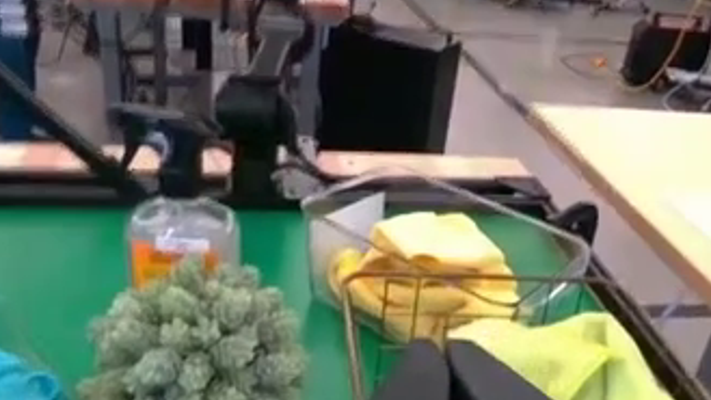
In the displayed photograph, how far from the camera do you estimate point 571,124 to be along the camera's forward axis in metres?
1.220

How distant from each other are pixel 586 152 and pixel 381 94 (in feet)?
6.026

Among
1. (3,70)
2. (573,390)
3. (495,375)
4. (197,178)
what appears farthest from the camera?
(3,70)

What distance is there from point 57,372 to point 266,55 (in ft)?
1.214

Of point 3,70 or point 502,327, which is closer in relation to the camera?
point 502,327

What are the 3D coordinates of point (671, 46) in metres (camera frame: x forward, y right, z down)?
(4.811, 2.139, -1.031)

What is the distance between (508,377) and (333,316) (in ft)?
1.942

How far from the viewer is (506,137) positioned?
3587 millimetres

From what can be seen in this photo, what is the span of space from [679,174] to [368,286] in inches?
25.67

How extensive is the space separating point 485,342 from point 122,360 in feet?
0.749

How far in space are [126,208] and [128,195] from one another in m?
0.015

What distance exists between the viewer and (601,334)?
0.411 metres

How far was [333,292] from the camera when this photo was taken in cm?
68.8

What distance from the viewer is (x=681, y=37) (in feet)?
15.540

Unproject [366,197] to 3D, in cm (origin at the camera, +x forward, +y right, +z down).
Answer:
(73.5, 1.2, -0.1)

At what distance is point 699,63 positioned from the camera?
4794mm

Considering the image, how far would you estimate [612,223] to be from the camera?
0.956 m

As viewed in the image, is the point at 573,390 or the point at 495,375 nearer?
the point at 495,375

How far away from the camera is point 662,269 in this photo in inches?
33.49

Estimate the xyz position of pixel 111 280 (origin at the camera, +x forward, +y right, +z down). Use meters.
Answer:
(0.691, -0.239, 0.079)

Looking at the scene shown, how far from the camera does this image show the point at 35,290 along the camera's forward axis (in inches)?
26.19

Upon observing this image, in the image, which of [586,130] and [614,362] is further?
[586,130]

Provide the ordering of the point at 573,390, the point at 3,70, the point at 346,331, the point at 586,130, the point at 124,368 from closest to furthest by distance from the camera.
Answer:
the point at 573,390
the point at 124,368
the point at 346,331
the point at 3,70
the point at 586,130
